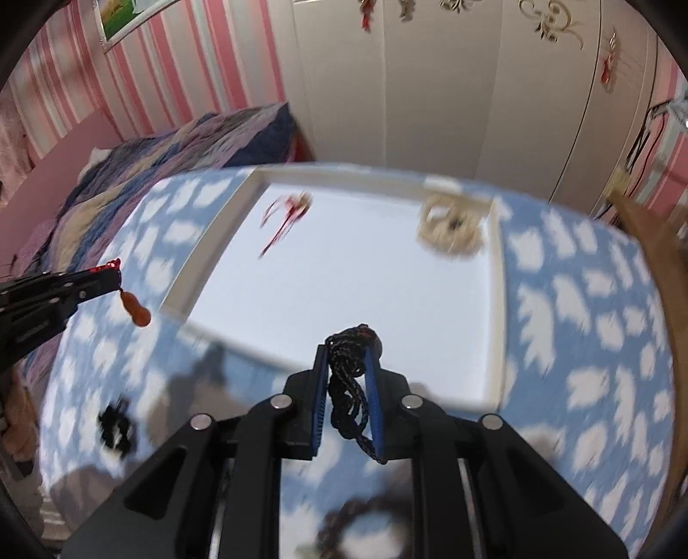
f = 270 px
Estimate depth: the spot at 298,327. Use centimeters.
That's 24.7 centimeters.
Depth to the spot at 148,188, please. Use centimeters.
That's 83.5 centimeters.
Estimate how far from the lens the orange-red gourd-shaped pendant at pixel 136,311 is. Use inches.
The orange-red gourd-shaped pendant at pixel 136,311 sits about 5.8 inches away.
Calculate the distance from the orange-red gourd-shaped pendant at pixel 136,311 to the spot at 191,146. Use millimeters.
I get 1226 millimeters.
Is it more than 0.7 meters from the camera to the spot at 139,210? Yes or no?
no
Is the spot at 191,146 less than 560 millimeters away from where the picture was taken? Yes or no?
no
